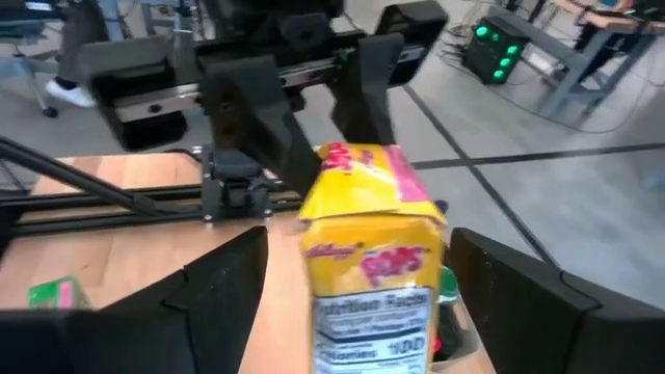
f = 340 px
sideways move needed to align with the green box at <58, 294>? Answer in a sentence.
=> The left-right offset of the green box at <58, 294> with respect to the end effector is 31.2cm left.
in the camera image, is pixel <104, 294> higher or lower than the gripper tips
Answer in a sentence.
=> Pixel <104, 294> is lower in the camera image.
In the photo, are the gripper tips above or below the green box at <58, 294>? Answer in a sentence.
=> The gripper tips appear above the green box at <58, 294> in the photo.
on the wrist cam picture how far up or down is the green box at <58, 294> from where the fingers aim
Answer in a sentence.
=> The gripper's vertical error to the green box at <58, 294>, expressed in its own frame, is 18.7cm down.
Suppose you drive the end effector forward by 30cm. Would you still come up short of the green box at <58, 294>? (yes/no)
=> no
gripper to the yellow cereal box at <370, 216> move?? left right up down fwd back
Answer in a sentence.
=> Seen from the gripper's frame, the fingertips reach the yellow cereal box at <370, 216> by moving 0.0cm right, 1.6cm up and 1.3cm back.
